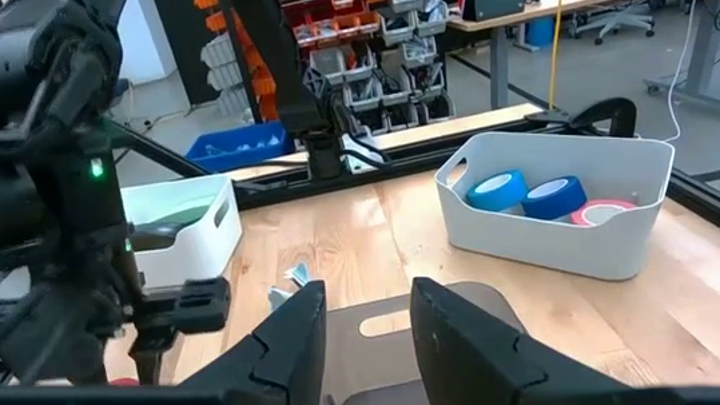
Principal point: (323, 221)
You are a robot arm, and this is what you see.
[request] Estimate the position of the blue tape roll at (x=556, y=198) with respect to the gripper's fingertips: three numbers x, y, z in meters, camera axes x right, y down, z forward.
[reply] [0.229, -0.042, 0.334]
